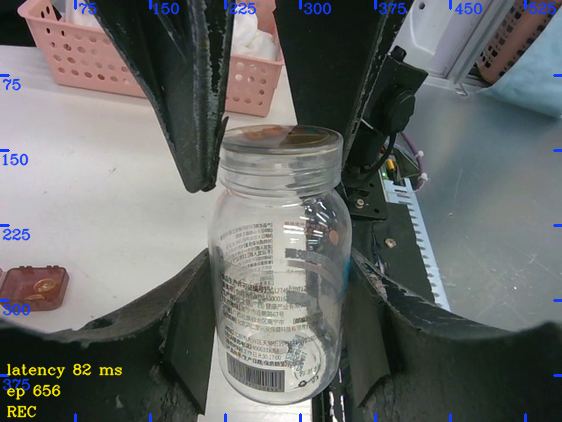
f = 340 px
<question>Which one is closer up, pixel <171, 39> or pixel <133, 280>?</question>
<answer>pixel <171, 39></answer>
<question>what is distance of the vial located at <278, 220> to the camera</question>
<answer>approximately 3.8 inches</answer>
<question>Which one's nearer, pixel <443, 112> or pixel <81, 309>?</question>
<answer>pixel <81, 309></answer>
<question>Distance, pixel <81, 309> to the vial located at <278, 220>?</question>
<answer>approximately 9.3 inches</answer>
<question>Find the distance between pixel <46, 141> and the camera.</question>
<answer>approximately 14.0 inches</answer>
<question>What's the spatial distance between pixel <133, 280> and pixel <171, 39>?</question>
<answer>approximately 9.6 inches</answer>
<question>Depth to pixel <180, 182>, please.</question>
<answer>approximately 14.2 inches</answer>
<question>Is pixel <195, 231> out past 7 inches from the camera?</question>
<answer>yes</answer>
